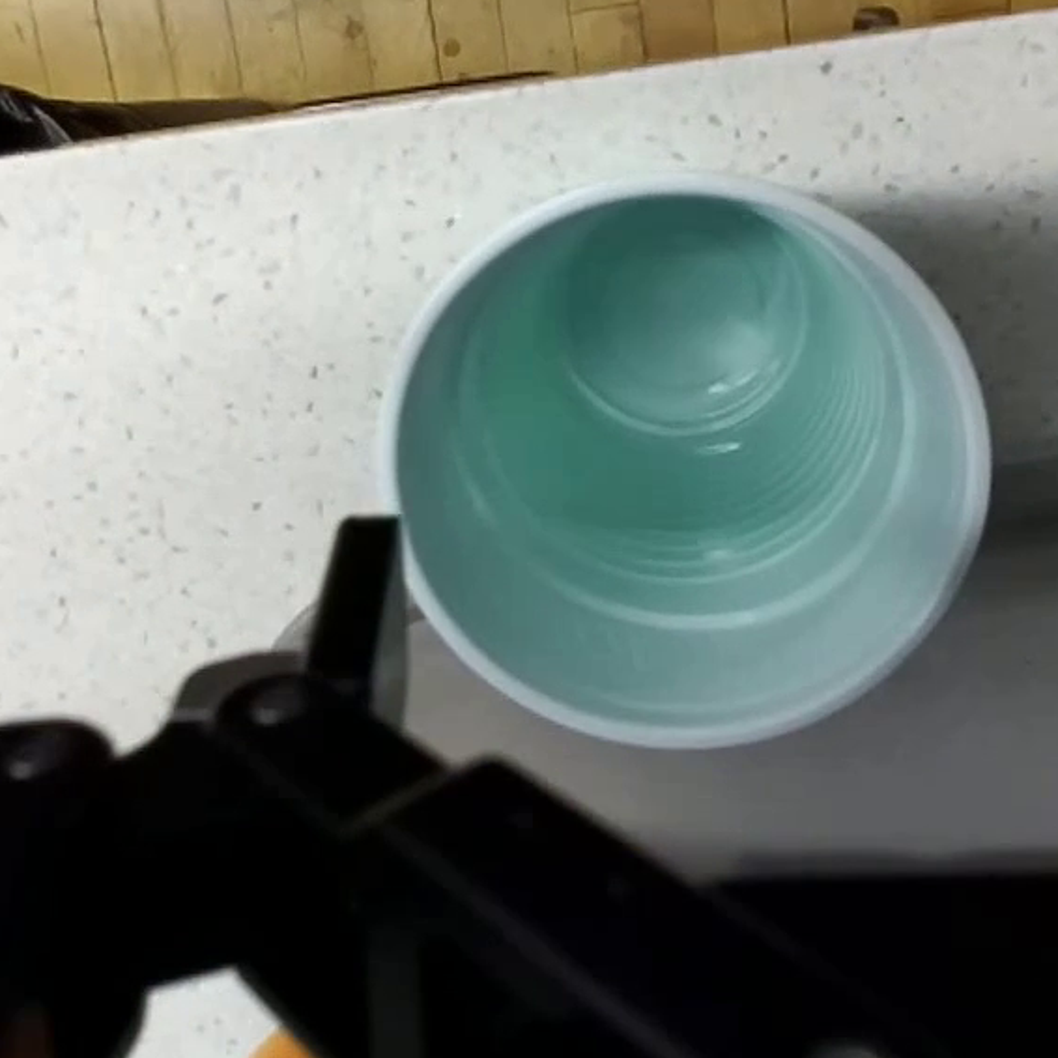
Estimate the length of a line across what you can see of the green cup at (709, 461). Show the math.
Physical span: about 9.3 cm
Opposite edges: (384, 461), (989, 461)
Span in the image = 989 - 384 = 605 px
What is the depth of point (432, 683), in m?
0.352
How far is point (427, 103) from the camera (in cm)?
31.6
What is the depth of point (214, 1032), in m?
0.392
